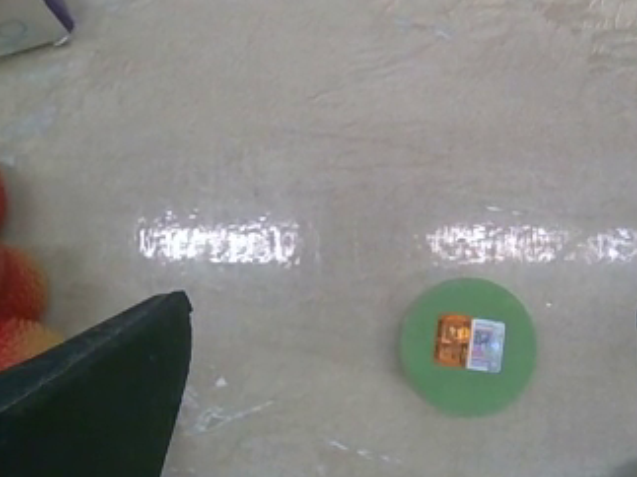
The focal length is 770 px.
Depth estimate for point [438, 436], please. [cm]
28.6
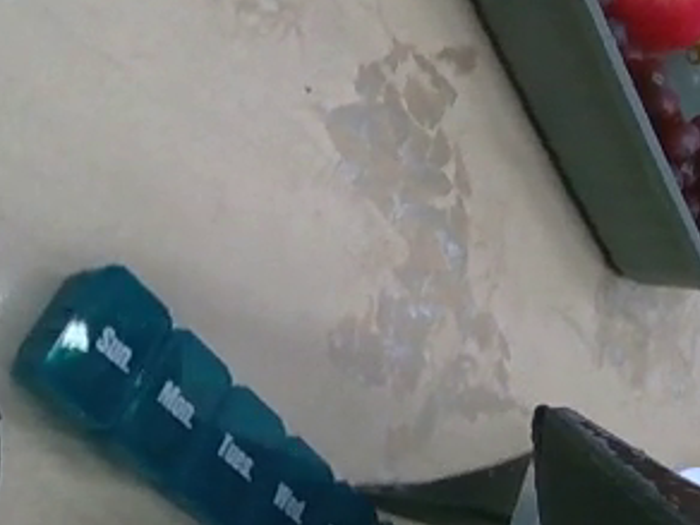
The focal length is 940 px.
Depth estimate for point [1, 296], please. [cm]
25.1
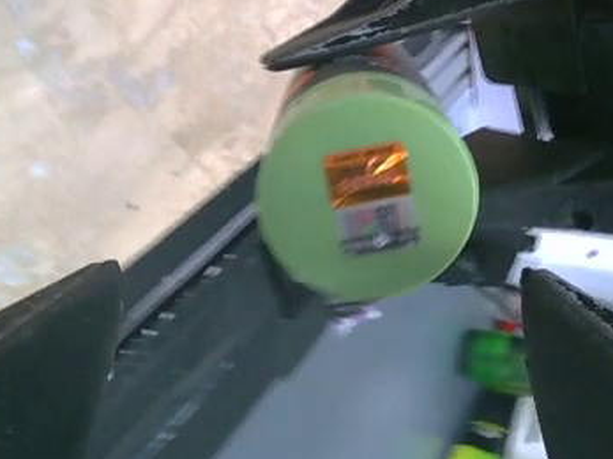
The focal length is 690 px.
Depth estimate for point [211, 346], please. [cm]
42.9
